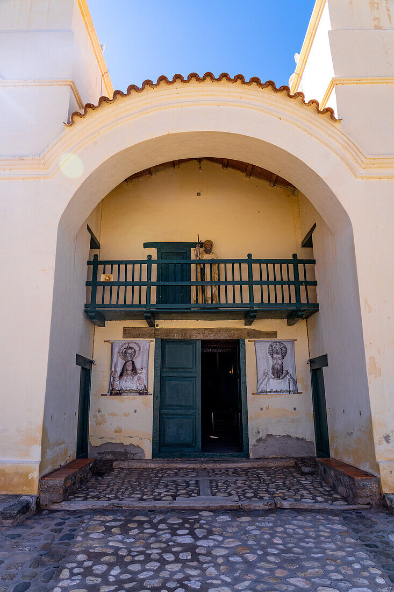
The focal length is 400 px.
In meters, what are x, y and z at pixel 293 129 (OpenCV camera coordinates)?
(1.45, -2.50, 6.10)

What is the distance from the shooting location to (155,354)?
320 inches

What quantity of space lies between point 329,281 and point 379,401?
90.2 inches

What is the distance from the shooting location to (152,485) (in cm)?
617

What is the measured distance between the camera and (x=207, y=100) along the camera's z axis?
622cm

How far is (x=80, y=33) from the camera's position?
23.5 ft

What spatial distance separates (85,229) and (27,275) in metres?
2.08

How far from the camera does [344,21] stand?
6.69 m

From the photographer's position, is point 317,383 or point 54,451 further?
point 317,383

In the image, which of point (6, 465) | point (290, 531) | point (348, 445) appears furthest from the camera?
point (348, 445)

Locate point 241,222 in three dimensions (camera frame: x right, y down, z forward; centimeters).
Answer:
(96, -159, 878)

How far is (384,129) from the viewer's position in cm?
612

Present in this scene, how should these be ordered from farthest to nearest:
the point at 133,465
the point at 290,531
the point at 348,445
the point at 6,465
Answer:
1. the point at 133,465
2. the point at 348,445
3. the point at 6,465
4. the point at 290,531

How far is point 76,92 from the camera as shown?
665 centimetres

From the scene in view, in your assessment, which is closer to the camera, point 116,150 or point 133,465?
point 116,150

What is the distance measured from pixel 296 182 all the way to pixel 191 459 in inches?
211

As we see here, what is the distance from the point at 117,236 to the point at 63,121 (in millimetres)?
2880

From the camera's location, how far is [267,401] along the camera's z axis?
26.1ft

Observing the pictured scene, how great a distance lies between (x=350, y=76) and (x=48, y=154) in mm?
4864

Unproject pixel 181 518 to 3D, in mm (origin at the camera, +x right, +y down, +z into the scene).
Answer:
(-180, 2562, 4668)

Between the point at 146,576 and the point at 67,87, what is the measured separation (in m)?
6.57

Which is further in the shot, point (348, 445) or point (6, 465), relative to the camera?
point (348, 445)

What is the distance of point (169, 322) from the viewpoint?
27.2 ft
